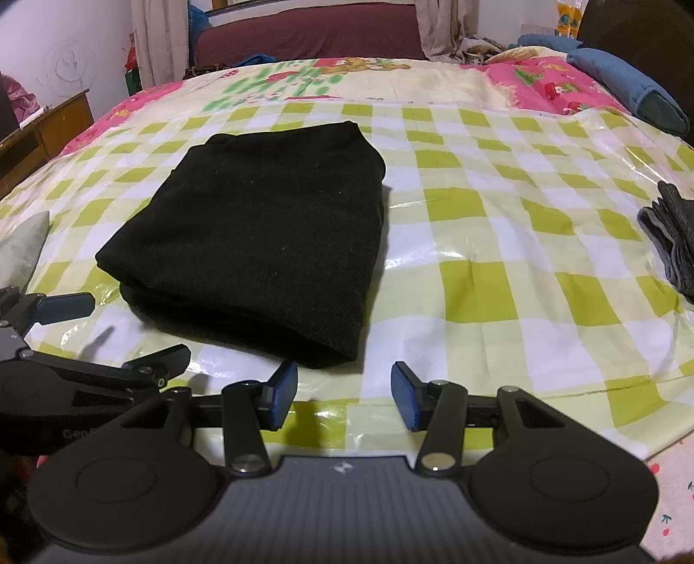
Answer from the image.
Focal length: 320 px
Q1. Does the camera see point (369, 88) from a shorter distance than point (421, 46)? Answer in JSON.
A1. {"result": true}

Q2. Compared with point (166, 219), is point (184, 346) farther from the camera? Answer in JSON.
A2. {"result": false}

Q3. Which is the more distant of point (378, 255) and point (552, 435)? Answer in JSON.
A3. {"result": "point (378, 255)"}

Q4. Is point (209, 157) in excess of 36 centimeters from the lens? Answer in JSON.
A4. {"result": false}

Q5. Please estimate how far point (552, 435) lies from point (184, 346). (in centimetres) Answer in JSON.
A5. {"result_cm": 17.8}

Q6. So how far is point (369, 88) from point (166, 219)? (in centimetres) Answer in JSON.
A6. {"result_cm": 61.0}

